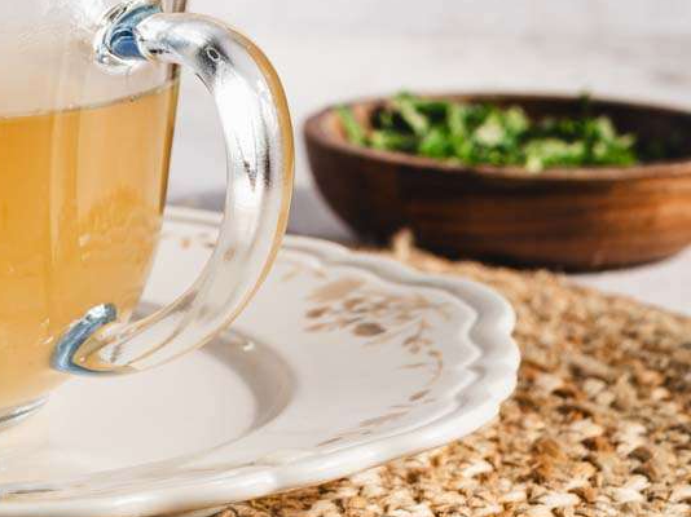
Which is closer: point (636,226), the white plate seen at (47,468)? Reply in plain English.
Going with the white plate seen at (47,468).

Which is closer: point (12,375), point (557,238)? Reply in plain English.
Going with point (12,375).

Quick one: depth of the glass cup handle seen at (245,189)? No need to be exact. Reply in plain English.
About 0.63m.

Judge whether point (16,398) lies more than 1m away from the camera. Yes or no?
No

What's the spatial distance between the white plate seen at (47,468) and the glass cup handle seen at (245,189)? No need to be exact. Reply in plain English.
roughly 0.06m

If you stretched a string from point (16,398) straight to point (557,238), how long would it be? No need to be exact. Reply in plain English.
Around 0.23m, point to point.

